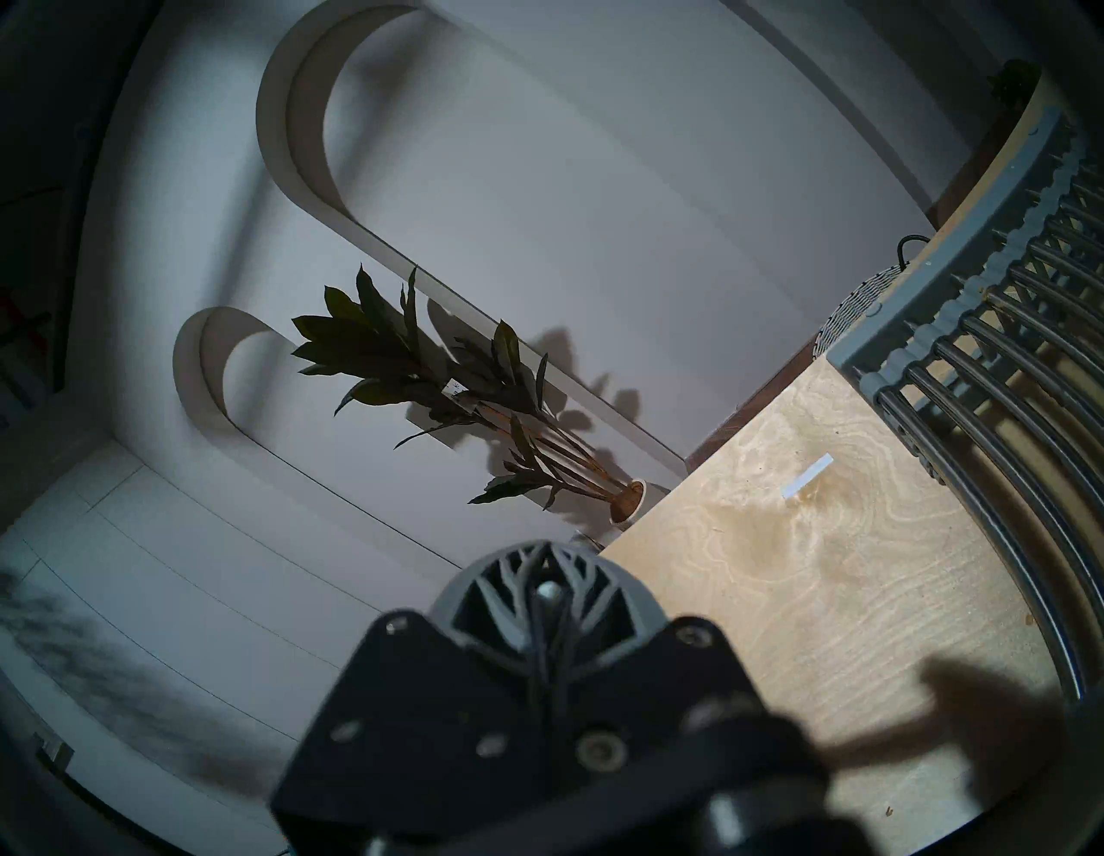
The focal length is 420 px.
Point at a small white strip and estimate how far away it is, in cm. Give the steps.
Location: (818, 468)
Edge pixels: (782, 496), (831, 457)
Size in the image = √((831 − 782)² + (496 − 457)²) = 63 px
Actual size ≈ 4.5 cm
Depth = focal length × actual size / size in the image = 420 × 4.5 / 63 = 30.0 cm
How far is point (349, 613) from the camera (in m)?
2.199
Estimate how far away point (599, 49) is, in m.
1.052
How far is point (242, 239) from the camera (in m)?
1.408
